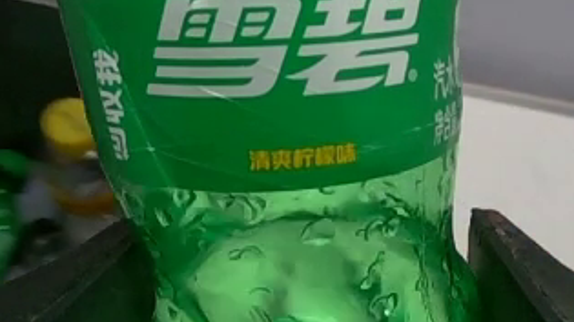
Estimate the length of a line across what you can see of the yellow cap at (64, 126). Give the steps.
Real size ~ 3.7 cm
Edge pixels: (57, 100), (74, 159)
Size in the image = sqrt((74 - 57)**2 + (159 - 100)**2) = 61 px
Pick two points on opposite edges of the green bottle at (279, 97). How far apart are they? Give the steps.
Real size ~ 5.7 cm
Edge pixels: (97, 141), (455, 56)
Size in the image = sqrt((455 - 97)**2 + (141 - 56)**2) = 368 px
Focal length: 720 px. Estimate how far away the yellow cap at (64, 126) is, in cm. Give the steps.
Depth = focal length * real size / size in the image = 720 * 3.7 / 61 = 43.7 cm
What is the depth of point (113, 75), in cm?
10.1
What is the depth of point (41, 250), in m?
0.471
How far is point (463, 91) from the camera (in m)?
0.675
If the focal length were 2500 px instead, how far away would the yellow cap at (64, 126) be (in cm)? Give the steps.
Depth = focal length * real size / size in the image = 2500 * 3.7 / 61 = 151.6 cm
